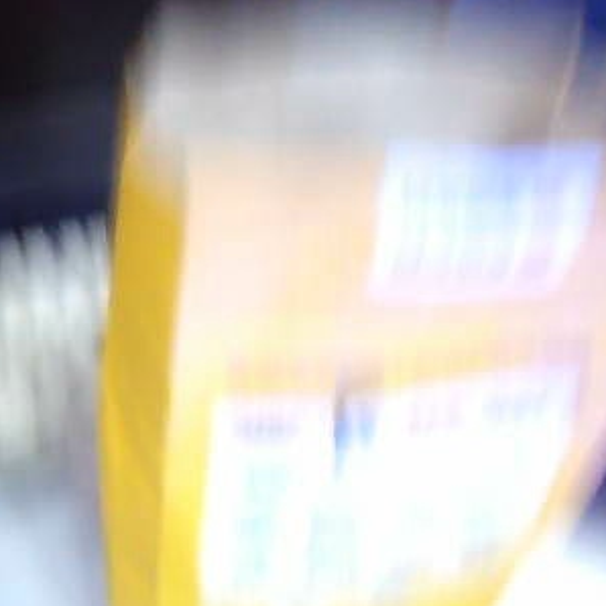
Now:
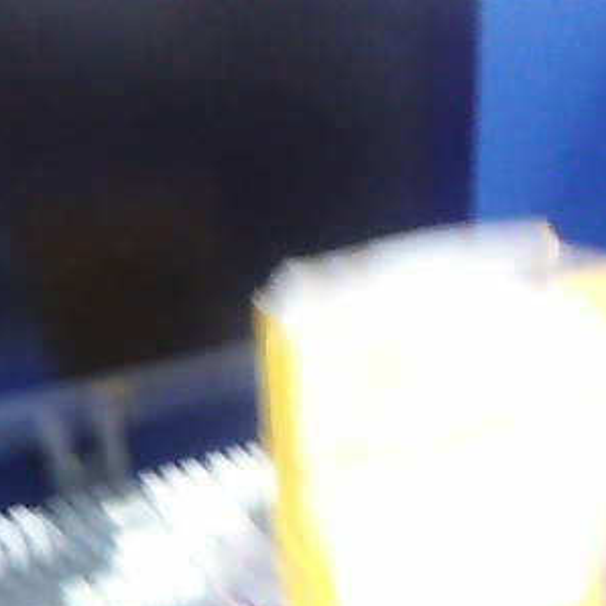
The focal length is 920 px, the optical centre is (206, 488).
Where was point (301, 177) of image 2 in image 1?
out of view
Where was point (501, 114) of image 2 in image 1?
out of view
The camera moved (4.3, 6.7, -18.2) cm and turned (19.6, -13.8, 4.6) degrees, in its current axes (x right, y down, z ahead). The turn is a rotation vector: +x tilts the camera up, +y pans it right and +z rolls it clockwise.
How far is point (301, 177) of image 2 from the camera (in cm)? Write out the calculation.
In image 1: out of view, so can't triangulate
Depth by eye ≈ 63.8 cm
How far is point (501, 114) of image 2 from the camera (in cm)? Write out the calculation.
In image 1: out of view, so can't triangulate
Depth by eye ≈ 82.5 cm
